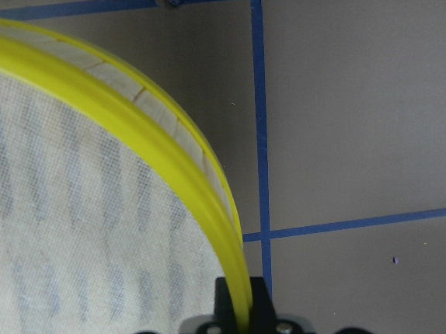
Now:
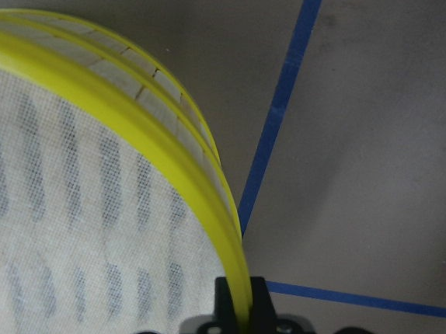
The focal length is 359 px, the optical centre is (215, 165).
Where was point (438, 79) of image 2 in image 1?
hidden
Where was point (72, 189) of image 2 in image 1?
moved
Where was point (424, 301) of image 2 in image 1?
hidden
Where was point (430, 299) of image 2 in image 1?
hidden
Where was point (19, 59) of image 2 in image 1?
moved
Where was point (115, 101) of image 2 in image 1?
moved
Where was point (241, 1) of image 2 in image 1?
out of view
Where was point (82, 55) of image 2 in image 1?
moved
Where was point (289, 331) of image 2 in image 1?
on the gripper
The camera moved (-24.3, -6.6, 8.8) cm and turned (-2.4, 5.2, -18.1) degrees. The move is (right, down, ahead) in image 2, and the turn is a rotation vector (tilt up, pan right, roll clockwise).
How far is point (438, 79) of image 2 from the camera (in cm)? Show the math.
Match in image 1: hidden, so can't triangulate
Depth ≈ 21.9 cm
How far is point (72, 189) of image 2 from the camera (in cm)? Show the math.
Match in image 1: it moved, so can't triangulate
Depth ≈ 14.1 cm
